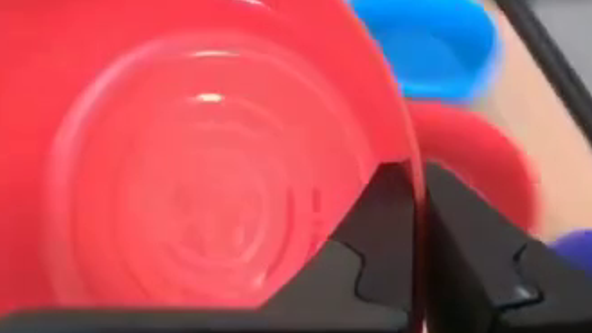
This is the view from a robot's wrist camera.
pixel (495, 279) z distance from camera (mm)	64
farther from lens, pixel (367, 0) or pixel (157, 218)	pixel (367, 0)
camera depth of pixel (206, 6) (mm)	143
